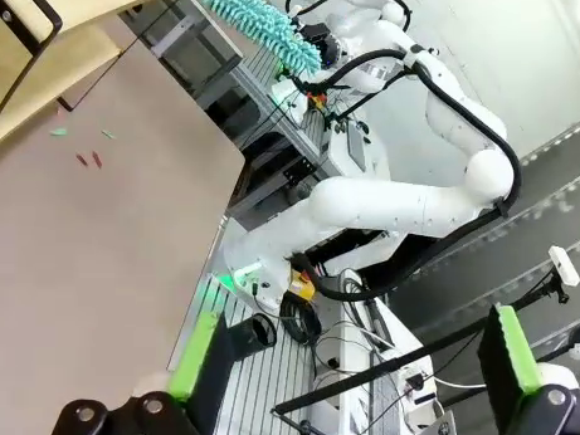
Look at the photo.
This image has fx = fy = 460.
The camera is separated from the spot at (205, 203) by 96 cm.
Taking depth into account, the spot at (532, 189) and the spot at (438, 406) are 289 cm apart.
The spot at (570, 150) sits 346 cm from the camera.
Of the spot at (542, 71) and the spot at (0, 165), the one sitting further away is the spot at (542, 71).
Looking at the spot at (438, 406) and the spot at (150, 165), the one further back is the spot at (438, 406).
